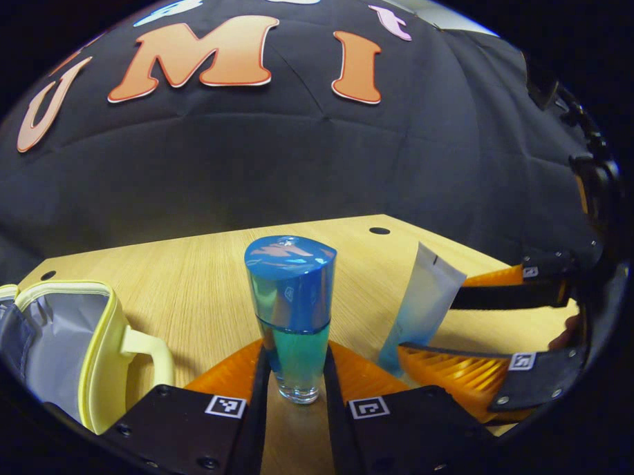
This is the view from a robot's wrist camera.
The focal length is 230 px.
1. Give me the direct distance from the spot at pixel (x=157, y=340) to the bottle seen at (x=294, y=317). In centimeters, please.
It's about 17.3 cm.
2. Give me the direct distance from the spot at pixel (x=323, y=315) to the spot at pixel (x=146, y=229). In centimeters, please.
It's about 52.7 cm.
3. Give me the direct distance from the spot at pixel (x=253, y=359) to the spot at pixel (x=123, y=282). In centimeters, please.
It's about 34.9 cm.
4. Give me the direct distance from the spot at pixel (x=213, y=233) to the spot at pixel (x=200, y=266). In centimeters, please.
It's about 18.1 cm.
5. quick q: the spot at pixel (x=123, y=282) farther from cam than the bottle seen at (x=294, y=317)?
Yep.
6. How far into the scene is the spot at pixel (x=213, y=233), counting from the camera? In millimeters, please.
Somewhere near 513 mm.
